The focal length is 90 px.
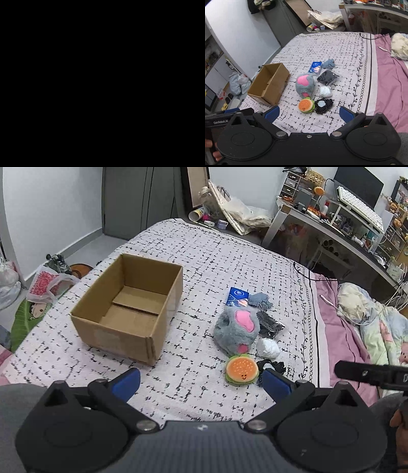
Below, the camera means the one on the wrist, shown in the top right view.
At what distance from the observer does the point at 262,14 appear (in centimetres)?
119.5

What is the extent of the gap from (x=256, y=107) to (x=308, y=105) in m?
0.319

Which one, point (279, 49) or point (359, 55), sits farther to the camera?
point (279, 49)

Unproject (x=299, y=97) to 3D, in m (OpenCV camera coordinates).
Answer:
(-0.042, 0.056, 0.387)

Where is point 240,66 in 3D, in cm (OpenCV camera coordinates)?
(-106.2, -26.3, 118.2)

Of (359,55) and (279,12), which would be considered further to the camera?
(279,12)

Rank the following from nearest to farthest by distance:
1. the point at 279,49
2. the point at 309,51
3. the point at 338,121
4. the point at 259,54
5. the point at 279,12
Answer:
the point at 338,121, the point at 309,51, the point at 279,12, the point at 259,54, the point at 279,49

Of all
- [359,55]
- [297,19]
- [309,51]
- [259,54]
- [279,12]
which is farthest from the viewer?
[259,54]

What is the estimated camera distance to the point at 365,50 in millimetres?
424

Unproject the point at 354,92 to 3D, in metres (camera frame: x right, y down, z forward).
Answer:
(0.167, 0.031, 0.322)

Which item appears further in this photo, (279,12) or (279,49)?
(279,49)

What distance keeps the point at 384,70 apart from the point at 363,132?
40.4 cm

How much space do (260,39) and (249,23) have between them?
36.6 centimetres

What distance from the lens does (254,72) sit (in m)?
1.419

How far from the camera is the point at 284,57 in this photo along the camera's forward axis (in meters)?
0.643

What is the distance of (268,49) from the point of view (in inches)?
61.65

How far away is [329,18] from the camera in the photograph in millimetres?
743

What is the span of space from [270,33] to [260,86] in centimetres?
146.9

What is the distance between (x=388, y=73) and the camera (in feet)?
0.969

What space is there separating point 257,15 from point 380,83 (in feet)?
6.090

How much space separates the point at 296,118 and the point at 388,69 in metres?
0.447

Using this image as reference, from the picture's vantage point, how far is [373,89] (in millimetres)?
298

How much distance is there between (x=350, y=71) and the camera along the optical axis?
0.367m
